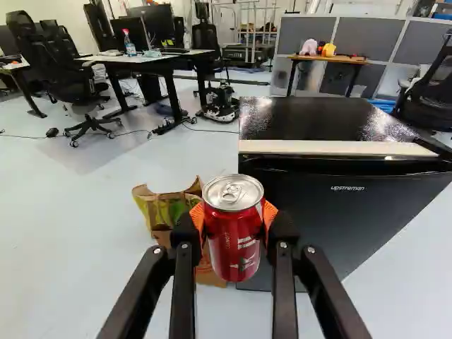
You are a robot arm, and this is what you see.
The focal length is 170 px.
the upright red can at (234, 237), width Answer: ~4.8 cm
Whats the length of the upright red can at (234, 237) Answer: ~11.0 cm
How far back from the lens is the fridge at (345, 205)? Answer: ~39.6 cm
